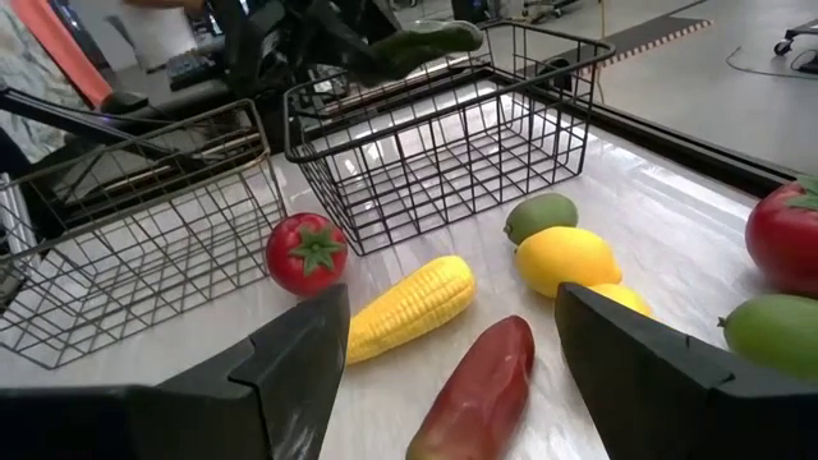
### Reading the camera's view from left to right, is the gripper reached after the red tomato at (307, 251)?
Yes

### From which side should air be blown at the lime to move it toward the photo's middle, left or right?
Right

### If this photo were flipped horizontally, which side of the red tomato at (307, 251) would the lime appear on, left or right?
Left

### Would shifting the gripper to the right, as the camera sees it, shrink its sideways misalignment with the lemon?
Yes

